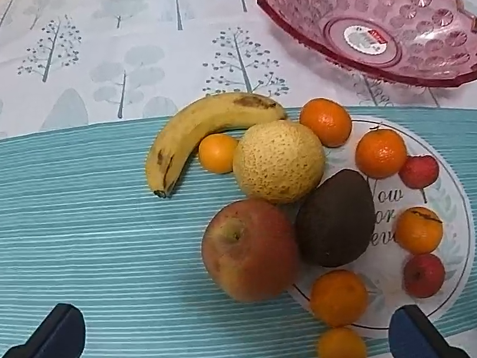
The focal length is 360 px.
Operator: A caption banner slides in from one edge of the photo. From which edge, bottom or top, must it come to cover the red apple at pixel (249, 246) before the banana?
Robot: bottom
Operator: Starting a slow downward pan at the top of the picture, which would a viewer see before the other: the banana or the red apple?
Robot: the banana
